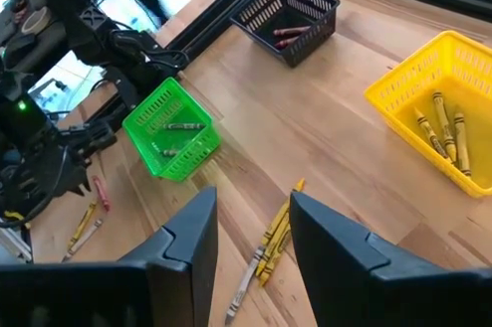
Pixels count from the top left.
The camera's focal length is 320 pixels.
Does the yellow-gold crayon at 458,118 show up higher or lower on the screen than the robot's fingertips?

Higher.

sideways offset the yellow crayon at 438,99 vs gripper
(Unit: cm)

22.0 centimetres to the right.

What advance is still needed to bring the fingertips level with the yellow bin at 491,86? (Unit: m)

0.229 metres.

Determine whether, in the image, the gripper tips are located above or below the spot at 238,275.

Above.

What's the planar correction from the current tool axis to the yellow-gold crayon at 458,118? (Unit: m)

0.229 metres to the right / 0.034 metres down.

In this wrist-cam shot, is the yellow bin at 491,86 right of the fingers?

Yes.

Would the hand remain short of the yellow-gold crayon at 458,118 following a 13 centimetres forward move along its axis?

Yes.

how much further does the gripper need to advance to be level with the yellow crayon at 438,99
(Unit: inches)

10.1 inches.

